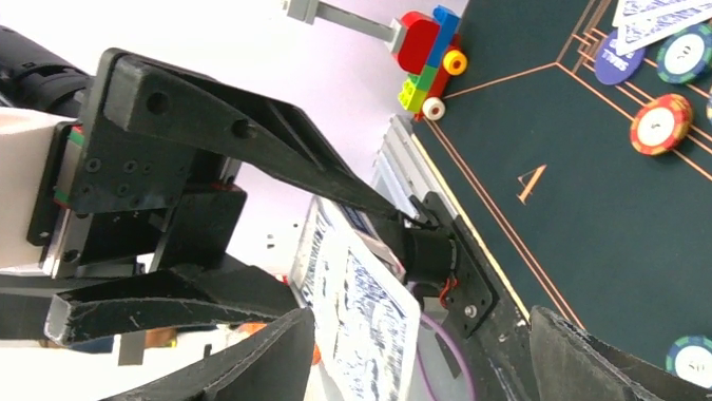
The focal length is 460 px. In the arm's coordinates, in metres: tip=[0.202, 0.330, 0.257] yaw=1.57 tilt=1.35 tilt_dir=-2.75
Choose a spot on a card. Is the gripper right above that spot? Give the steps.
Card: pixel (646, 31)
Going straight down, the gripper lands at: (417, 340)
Offset right in the picture ≈ -0.023 m (measured in the arm's xy plane; from this camera angle, the point appears right of the landing spot)
Offset up in the picture ≈ 0.255 m
Picture right, in the arm's axes = (cos(yaw), sin(yaw)) = (cos(1.57), sin(1.57)) = (0.001, 1.000)
Picture up, in the arm's axes = (-sin(yaw), cos(yaw)) = (-1.000, 0.001)
Move = offset right * picture right + offset up * picture up = -0.023 * (0.001, 1.000) + 0.255 * (-1.000, 0.001) = (-0.255, -0.023) m
Goal = tip + move = (0.202, 0.330) + (-0.255, -0.023) = (-0.053, 0.307) m
Distance to move = sqrt((-0.255)^2 + (-0.023)^2) = 0.256 m
Lined up (within 0.02 m)? 0.256 >= 0.02, so no
